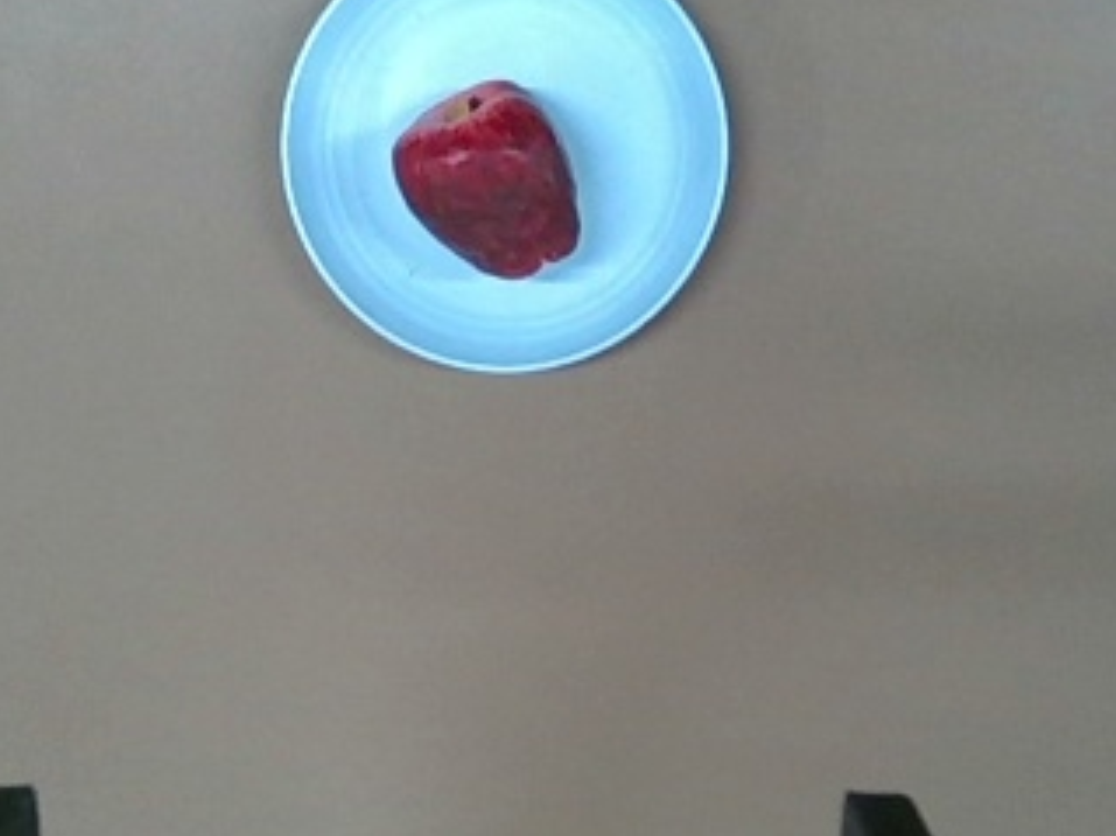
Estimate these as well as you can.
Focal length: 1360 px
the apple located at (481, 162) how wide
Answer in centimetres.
6.6 centimeters
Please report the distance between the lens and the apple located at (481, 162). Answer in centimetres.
55.4 centimeters
